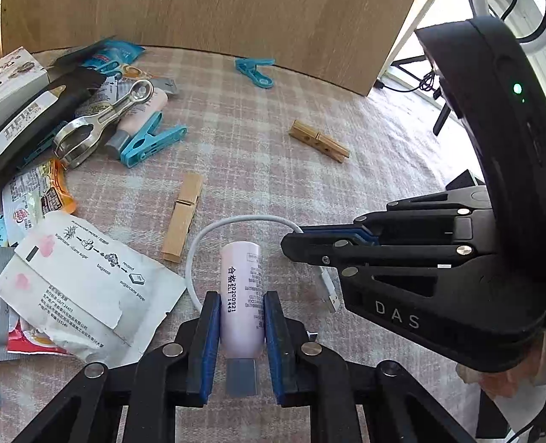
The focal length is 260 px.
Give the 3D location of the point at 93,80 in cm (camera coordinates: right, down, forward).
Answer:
(-13.4, -11.2, 14.4)

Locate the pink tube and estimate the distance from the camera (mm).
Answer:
(241, 295), 110 mm

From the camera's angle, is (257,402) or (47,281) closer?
(47,281)

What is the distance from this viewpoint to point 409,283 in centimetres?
8.4

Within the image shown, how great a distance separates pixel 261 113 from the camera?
0.236 metres

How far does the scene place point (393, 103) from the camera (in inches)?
14.68

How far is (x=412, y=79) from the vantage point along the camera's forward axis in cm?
45.2

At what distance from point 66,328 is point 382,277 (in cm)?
14.5

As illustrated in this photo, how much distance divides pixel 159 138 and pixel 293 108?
0.148 metres

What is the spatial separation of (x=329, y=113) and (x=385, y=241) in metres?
0.192

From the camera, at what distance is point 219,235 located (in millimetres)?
166

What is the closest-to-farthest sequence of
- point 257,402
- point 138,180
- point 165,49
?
point 257,402 → point 138,180 → point 165,49

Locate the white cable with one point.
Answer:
[191, 259]

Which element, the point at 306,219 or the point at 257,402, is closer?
the point at 257,402

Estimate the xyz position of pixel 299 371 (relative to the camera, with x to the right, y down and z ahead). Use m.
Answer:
(0.009, 0.046, 0.071)

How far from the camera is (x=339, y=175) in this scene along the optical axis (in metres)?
0.233

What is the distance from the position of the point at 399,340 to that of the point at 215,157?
0.207 m

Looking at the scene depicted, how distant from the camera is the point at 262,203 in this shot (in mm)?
189

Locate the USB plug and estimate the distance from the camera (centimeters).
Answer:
[330,298], 16.8 centimeters

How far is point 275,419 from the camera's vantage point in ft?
0.407
